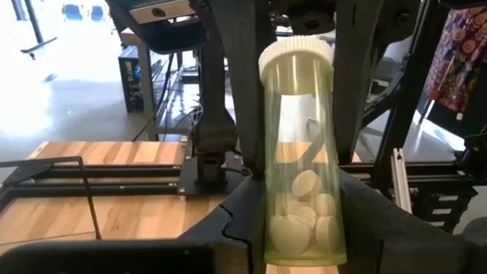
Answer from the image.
breadth of the pale bottle: 2.1 centimetres.
longest extent of the pale bottle: 6.5 centimetres.
